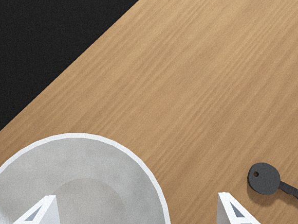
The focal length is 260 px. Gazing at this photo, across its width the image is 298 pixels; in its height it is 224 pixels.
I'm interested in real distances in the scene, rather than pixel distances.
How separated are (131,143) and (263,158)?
102 millimetres

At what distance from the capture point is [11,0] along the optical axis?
20.21 inches

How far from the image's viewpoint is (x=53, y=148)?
0.566 ft

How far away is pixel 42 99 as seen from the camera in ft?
0.689

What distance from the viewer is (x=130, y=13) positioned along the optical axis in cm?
22.9

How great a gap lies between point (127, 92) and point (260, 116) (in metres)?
0.109

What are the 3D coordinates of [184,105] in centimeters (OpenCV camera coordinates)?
(2.9, -0.5, 20.8)

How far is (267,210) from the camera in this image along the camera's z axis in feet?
0.620

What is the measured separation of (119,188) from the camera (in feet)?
0.612

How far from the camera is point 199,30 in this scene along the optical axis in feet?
0.736

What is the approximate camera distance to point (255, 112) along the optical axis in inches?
8.13

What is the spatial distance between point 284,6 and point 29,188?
256 millimetres

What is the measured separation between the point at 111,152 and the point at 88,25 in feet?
2.238

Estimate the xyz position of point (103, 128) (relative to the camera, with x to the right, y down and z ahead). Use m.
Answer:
(-0.036, 0.013, 0.204)

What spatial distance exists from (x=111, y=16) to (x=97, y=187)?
2.462ft

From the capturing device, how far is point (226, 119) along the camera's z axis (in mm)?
205

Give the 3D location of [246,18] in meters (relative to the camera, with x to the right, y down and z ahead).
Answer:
(0.086, -0.082, 0.227)

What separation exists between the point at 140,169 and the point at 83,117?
71mm
